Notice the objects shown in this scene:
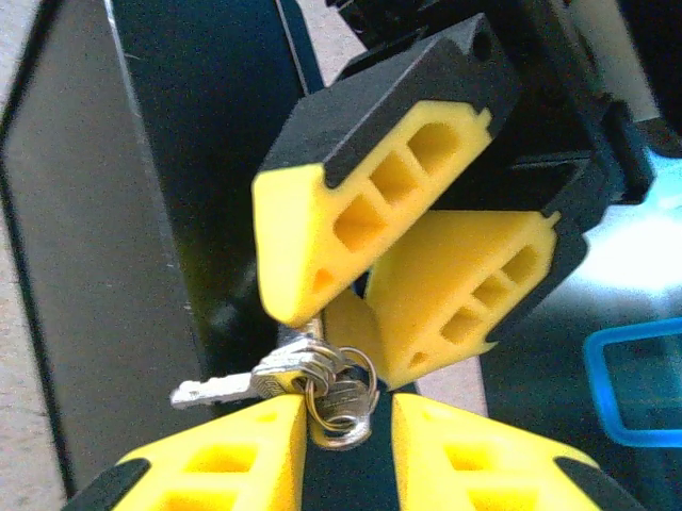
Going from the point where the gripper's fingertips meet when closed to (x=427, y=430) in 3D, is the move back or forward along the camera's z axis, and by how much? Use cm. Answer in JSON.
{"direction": "back", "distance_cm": 2.2}

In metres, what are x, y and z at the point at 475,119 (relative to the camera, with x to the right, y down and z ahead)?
(0.028, -0.030, 0.088)

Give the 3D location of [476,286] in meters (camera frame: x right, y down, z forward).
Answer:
(0.035, 0.007, 0.108)

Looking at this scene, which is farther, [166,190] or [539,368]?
[539,368]

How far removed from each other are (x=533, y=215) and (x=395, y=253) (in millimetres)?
44

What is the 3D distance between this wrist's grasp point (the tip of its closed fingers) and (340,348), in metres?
0.01

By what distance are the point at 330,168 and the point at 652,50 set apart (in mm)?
82

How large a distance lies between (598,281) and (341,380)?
0.55 meters

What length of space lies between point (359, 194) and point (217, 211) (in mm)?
53

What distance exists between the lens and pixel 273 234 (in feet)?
0.32

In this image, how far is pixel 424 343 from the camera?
0.11 m

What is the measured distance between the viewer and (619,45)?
0.10 m

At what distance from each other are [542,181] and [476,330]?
4.4 centimetres

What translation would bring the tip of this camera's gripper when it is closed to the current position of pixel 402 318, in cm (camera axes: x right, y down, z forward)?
(1.5, -1.8, 2.3)

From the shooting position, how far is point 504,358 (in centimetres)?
58.2

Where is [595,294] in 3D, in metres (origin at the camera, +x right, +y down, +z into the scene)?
(0.322, 0.044, 0.527)

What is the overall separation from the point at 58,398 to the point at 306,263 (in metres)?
0.19

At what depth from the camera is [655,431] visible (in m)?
0.45

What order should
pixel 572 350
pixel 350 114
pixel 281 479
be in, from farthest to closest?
pixel 572 350, pixel 350 114, pixel 281 479

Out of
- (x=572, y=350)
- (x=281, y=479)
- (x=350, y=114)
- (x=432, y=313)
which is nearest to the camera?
(x=281, y=479)

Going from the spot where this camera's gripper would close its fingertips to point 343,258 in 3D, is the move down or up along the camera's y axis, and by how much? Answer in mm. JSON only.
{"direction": "up", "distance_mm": 35}

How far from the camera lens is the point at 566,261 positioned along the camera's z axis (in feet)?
0.37

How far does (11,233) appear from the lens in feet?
0.75

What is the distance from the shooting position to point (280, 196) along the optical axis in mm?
93

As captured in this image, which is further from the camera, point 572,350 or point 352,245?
point 572,350

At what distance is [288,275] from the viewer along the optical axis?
0.307 ft

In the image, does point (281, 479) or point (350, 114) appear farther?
point (350, 114)
